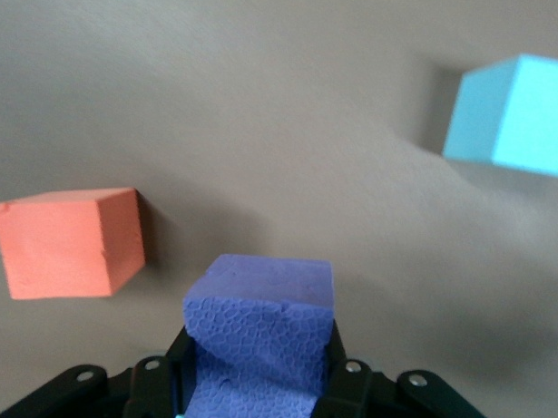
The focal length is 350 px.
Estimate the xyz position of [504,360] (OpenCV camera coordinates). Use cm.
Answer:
(19.0, 12.7, 28.9)

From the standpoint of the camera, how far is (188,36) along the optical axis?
9.56 inches

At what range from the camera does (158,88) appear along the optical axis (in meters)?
0.25

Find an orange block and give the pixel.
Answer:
(69, 243)

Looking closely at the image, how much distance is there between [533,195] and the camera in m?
0.26

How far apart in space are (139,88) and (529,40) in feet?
0.91

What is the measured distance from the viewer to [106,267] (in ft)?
0.69

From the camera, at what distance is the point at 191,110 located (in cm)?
25.1

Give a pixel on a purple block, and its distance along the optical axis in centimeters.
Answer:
(259,341), 12.9 centimeters

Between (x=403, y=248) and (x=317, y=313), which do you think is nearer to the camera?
(x=317, y=313)

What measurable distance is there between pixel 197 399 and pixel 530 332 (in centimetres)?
28.4

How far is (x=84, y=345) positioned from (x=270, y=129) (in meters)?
0.23

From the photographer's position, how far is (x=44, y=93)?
249 mm

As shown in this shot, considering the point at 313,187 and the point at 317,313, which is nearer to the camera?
the point at 317,313

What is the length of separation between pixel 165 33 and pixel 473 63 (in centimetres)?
21.6

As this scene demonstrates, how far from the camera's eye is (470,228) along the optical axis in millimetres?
268

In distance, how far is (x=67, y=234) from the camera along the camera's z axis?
20.7 cm

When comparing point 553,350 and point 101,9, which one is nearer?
point 101,9

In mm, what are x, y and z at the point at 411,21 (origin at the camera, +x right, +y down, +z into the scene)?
(92, -130, 242)
